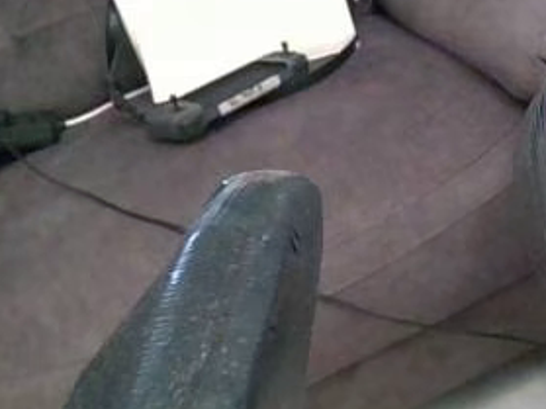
| camera depth of pixel (224, 69) (cm) | 103.7 |
| pixel (462, 245) distance to camera (cm) | 84.3 |
| estimated depth of pixel (525, 36) (cm) | 81.0 |
| greater camera distance (pixel (343, 71), pixel (106, 55)) | pixel (106, 55) |
